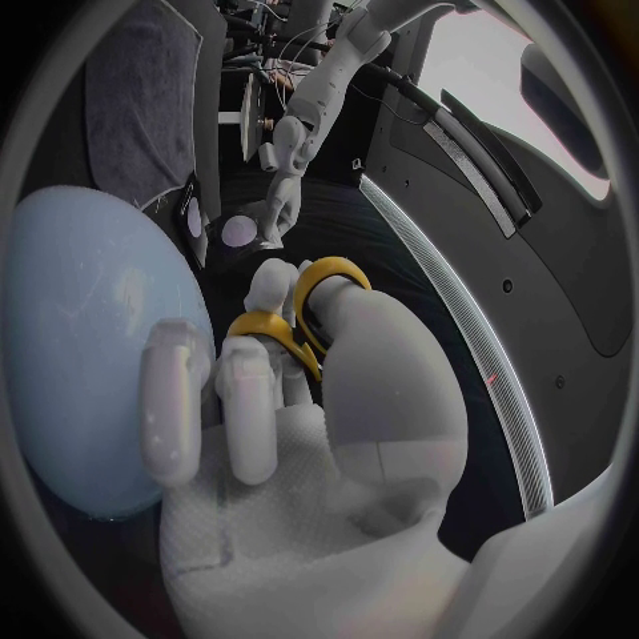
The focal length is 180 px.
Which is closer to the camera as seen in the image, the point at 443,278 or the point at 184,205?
the point at 184,205

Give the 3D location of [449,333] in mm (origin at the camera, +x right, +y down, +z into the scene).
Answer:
(1076, 96, 1204)

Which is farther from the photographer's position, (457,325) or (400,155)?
(400,155)

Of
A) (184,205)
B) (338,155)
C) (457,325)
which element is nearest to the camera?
(184,205)

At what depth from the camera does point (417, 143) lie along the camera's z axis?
4.600 ft

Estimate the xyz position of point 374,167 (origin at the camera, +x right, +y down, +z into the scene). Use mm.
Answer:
(889, -1804, 2228)

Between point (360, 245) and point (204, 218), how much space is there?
133.5 centimetres

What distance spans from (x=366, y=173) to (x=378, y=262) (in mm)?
1807

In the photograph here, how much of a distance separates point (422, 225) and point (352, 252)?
884mm

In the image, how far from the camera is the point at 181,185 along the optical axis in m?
0.282

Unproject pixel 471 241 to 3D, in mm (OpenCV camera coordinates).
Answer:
(1242, -488, 1050)

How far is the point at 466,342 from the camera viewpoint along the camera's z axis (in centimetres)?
115.4

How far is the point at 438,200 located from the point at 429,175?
263mm

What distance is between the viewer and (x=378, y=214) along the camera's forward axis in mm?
2174

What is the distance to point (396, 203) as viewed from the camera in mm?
1905

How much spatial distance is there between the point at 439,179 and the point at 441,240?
18.96 inches

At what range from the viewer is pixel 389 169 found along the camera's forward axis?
6.337 ft

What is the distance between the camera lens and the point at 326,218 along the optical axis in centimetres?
160.8

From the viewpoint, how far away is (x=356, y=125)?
6.748ft

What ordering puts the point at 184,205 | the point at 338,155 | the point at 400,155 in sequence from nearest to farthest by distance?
1. the point at 184,205
2. the point at 400,155
3. the point at 338,155

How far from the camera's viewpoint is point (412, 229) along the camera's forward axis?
1694mm

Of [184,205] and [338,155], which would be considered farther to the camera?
[338,155]

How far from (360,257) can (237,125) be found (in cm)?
208.6
